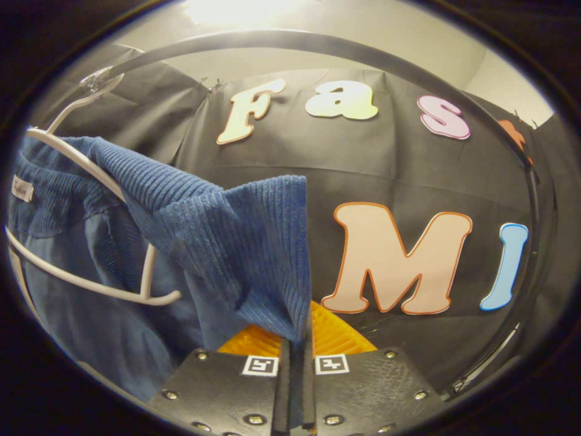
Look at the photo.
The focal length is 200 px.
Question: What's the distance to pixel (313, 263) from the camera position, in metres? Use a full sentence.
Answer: Seen from the camera, pixel (313, 263) lies at a depth of 0.434 m.

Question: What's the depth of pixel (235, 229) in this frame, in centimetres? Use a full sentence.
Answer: The camera is separated from pixel (235, 229) by 11.3 cm.

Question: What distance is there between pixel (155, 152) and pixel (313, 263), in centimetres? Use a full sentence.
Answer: From pixel (155, 152) to pixel (313, 263) it is 78.4 cm.

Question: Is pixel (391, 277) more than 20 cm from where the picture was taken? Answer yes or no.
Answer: yes

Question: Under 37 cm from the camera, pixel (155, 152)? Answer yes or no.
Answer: no

